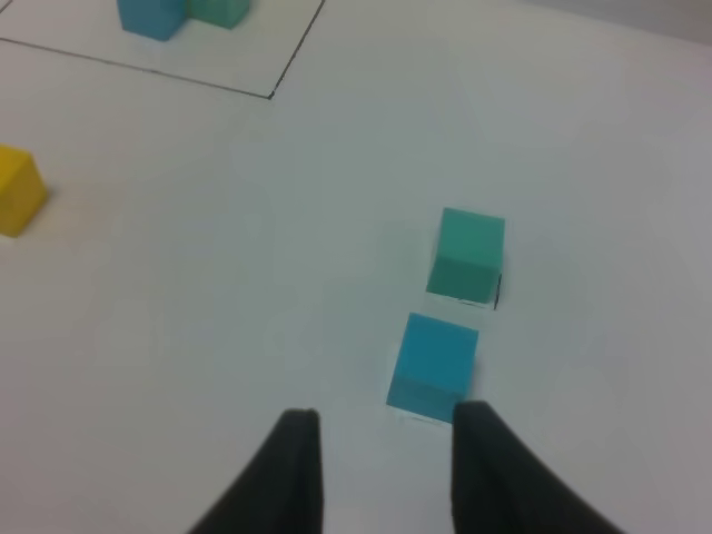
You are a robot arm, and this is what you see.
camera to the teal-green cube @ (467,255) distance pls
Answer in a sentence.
The teal-green cube @ (467,255) is at a depth of 15.9 in.
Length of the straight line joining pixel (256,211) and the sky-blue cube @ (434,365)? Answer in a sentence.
Going straight from pixel (256,211) to the sky-blue cube @ (434,365) covers 7.0 in.
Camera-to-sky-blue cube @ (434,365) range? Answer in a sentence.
The z-distance from the camera to the sky-blue cube @ (434,365) is 14.0 in.
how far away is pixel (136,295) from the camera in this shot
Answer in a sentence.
Pixel (136,295) lies at roughly 16.1 in from the camera.
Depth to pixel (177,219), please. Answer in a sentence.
The camera sees pixel (177,219) at a depth of 17.7 in.
